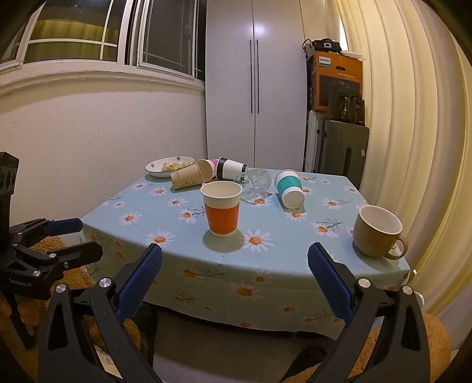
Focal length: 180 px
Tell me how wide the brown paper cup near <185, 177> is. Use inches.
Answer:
2.3 in
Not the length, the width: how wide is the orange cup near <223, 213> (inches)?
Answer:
2.4 in
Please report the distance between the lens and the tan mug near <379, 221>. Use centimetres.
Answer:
28.4 cm
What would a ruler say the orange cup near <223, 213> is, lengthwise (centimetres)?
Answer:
10.7 cm
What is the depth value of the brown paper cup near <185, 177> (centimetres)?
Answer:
52.5 cm
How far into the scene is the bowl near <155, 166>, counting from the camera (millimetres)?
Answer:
711 mm
